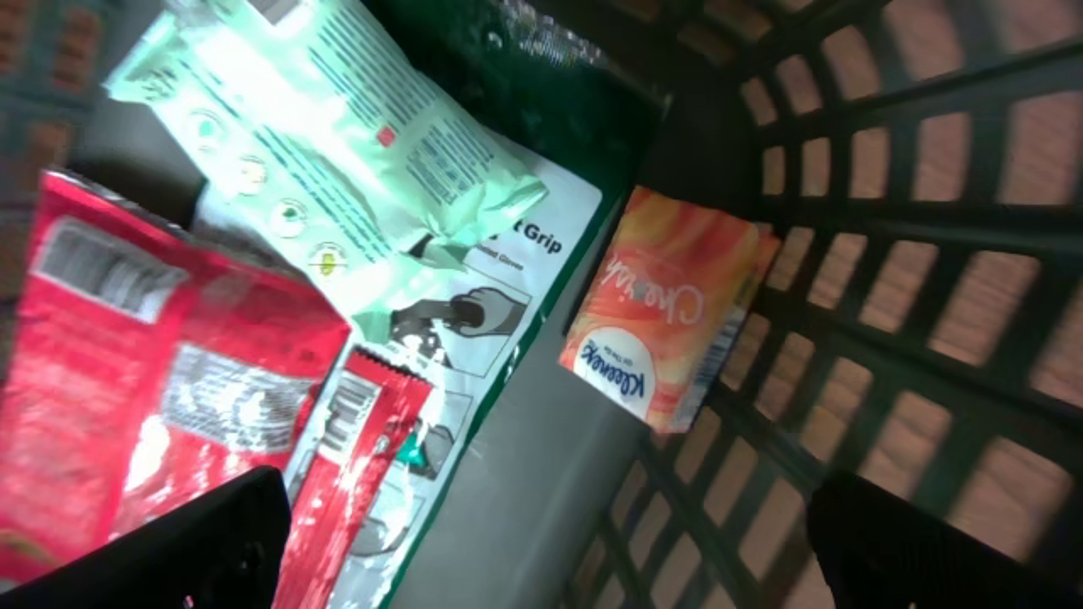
Width-wise, the orange pack comes in at 1.9 in.
The depth at the red packet at <378, 400> is 8.0 in.
Along its longest axis, the orange pack measures 2.8 in.
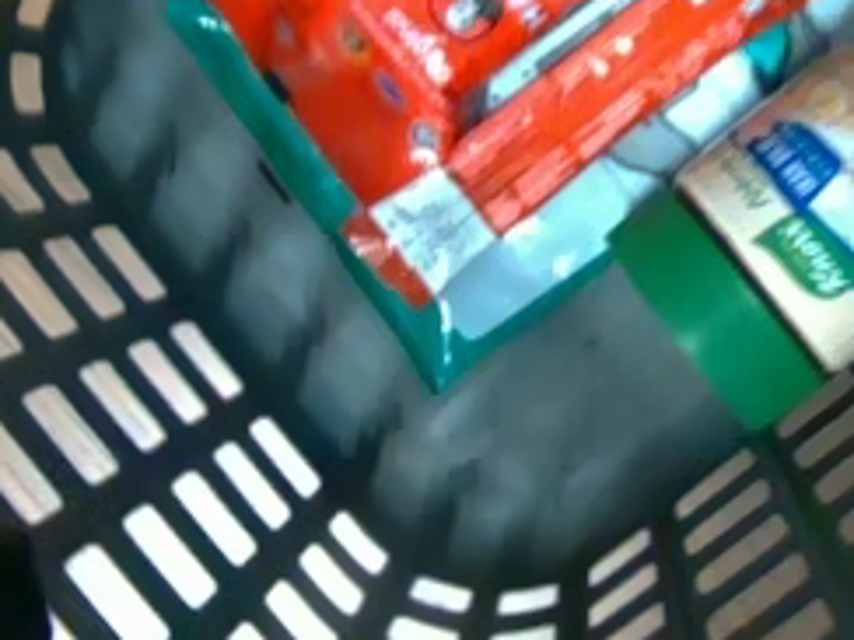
Width-wise, the green lid comes in at 0.9 in.
The depth at the green lid is 10.7 in.
Along its longest axis, the green lid measures 2.4 in.
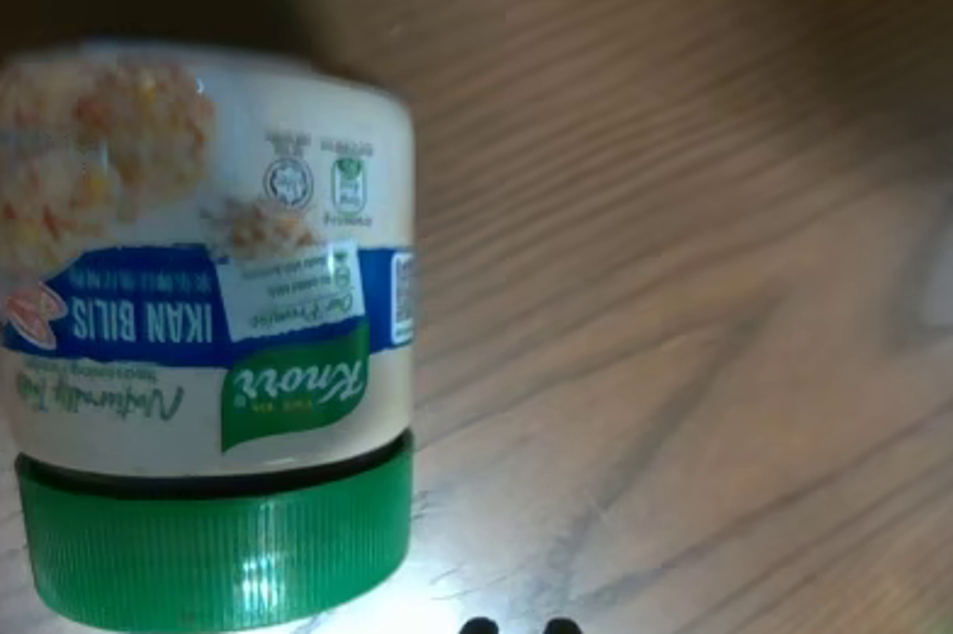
Width-wise, the jar comes in at 2.4 in.
The depth at the jar is 4.1 in.
